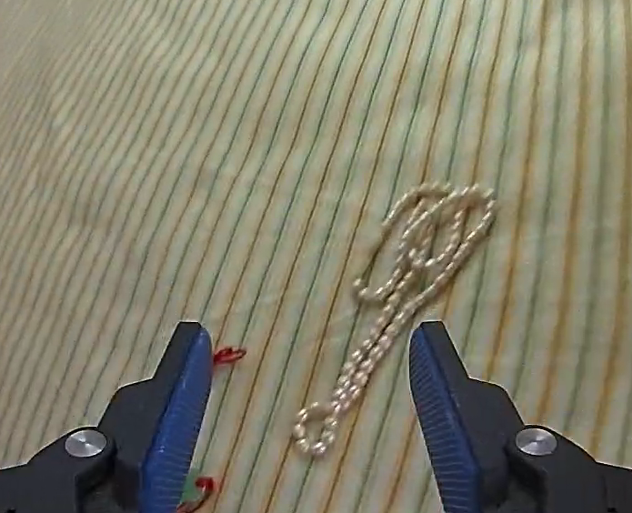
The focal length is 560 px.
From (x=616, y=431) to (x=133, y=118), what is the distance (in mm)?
243

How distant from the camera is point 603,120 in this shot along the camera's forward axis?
0.583 ft

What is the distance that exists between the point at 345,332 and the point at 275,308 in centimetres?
2.6

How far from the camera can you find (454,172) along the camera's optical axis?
0.192 meters

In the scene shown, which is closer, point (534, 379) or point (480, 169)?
point (534, 379)

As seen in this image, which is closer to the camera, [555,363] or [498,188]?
[555,363]

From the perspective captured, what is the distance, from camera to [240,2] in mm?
267

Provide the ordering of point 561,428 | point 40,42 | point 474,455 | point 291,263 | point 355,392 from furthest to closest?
1. point 40,42
2. point 291,263
3. point 355,392
4. point 561,428
5. point 474,455

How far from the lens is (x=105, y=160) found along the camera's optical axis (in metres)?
0.251

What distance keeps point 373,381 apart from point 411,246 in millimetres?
47

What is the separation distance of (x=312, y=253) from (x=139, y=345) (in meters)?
0.077

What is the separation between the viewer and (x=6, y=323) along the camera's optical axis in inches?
9.29

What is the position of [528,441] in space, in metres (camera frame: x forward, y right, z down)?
(0.078, 0.032, 0.029)

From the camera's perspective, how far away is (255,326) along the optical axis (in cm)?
19.5

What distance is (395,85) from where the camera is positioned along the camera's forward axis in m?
0.213

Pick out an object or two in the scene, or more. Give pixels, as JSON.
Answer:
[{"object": "pendant", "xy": [194, 492]}, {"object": "pearl necklace", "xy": [413, 277]}]

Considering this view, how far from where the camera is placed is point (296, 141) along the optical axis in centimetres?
22.0

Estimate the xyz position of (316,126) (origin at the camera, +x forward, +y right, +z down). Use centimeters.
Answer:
(21.9, 0.0, -5.1)
